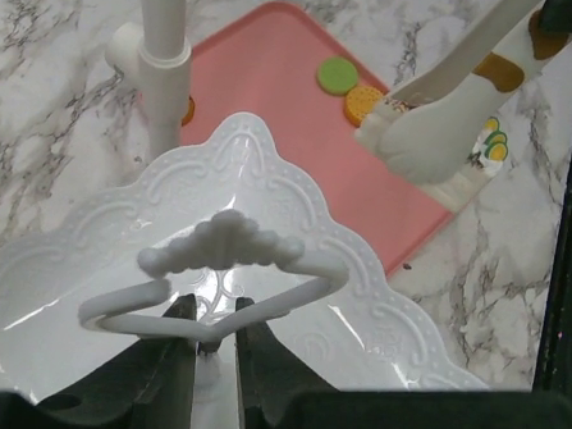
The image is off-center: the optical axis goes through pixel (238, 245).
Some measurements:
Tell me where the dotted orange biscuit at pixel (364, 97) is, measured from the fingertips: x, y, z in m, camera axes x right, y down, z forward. [0.139, -0.174, 0.376]
